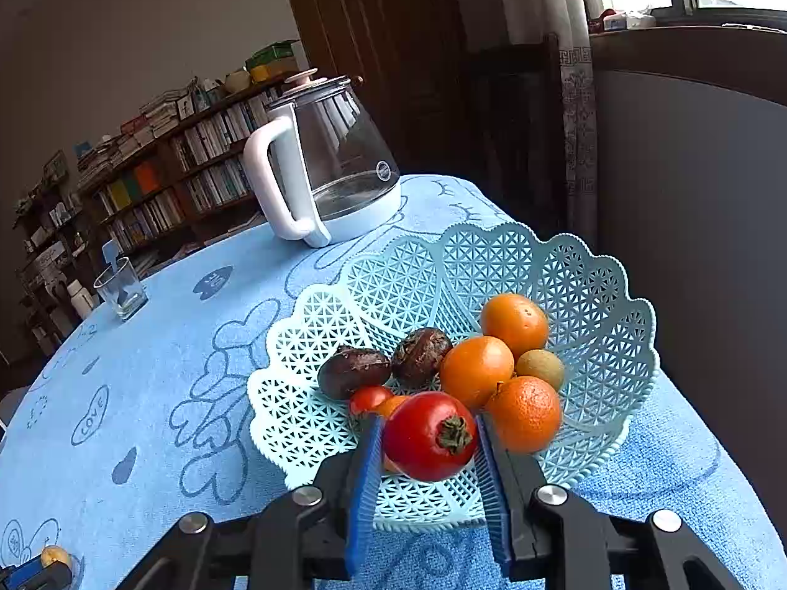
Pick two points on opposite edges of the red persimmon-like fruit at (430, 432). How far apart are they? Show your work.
True size ≈ 2.8 cm
Opposite edges: (430, 391), (430, 482)
Size in the image = 482 − 391 = 91 px
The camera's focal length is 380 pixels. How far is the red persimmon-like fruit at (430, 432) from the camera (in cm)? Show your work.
Distance = focal length × true size ÷ size in the image = 380 × 2.8 ÷ 91 = 11.7 cm
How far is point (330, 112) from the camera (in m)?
0.370
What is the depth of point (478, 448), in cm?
10.8
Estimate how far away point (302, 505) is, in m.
0.072
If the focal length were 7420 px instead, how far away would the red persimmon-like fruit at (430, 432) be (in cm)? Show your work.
Distance = focal length × true size ÷ size in the image = 7420 × 2.8 ÷ 91 = 228.3 cm
